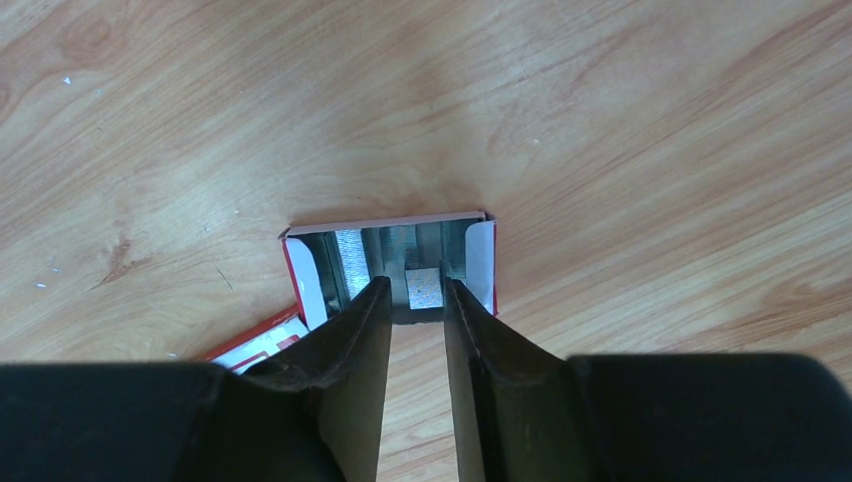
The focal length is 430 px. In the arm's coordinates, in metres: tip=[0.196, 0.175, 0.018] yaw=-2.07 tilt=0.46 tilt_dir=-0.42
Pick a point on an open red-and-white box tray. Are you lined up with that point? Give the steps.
Open red-and-white box tray: pixel (382, 222)
Spot straight below the gripper: (406, 280)
Gap right in the picture ≈ -0.008 m
Gap up in the picture ≈ 0.023 m
Picture right, in the arm's axes = (cos(yaw), sin(yaw)) = (cos(-2.07), sin(-2.07)) = (-0.479, -0.878)
Picture up, in the arm's axes = (-sin(yaw), cos(yaw)) = (0.878, -0.479)
Move = gap right · picture right + gap up · picture up = -0.008 · (-0.479, -0.878) + 0.023 · (0.878, -0.479) = (0.024, -0.004) m
New position = tip + move = (0.196, 0.175) + (0.024, -0.004) = (0.220, 0.171) m
Distance to move = √(0.024² + (-0.004)²) = 0.024 m
Lined up (within 0.02 m)? 0.024 ≥ 0.02, so no
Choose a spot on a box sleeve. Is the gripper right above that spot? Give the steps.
Box sleeve: pixel (256, 346)
Spot straight below the gripper: (406, 280)
Gap right in the picture ≈ -0.056 m
Gap up in the picture ≈ -0.023 m
Picture right, in the arm's axes = (cos(yaw), sin(yaw)) = (cos(-2.07), sin(-2.07)) = (-0.479, -0.878)
Picture up, in the arm's axes = (-sin(yaw), cos(yaw)) = (0.878, -0.479)
Move = gap right · picture right + gap up · picture up = -0.056 · (-0.479, -0.878) + (-0.023) · (0.878, -0.479) = (0.007, 0.060) m
New position = tip + move = (0.196, 0.175) + (0.007, 0.060) = (0.203, 0.235) m
Distance to move = √(0.007² + 0.060²) = 0.060 m
Lined up (within 0.02 m)? 0.060 ≥ 0.02, so no
